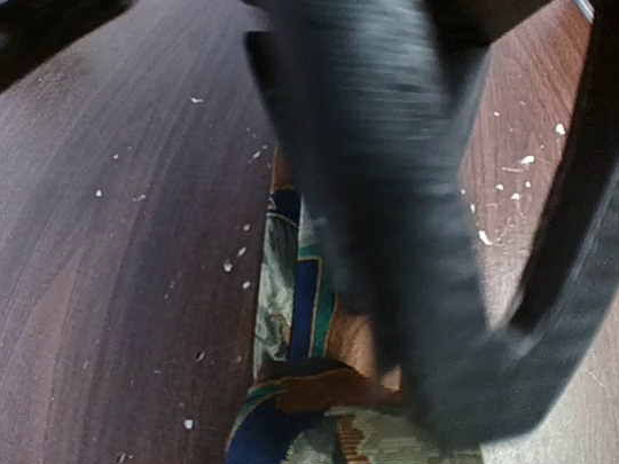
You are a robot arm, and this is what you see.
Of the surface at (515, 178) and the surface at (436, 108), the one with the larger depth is the surface at (515, 178).
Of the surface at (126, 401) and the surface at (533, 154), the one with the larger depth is the surface at (533, 154).
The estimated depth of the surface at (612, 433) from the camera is 8.5 cm.
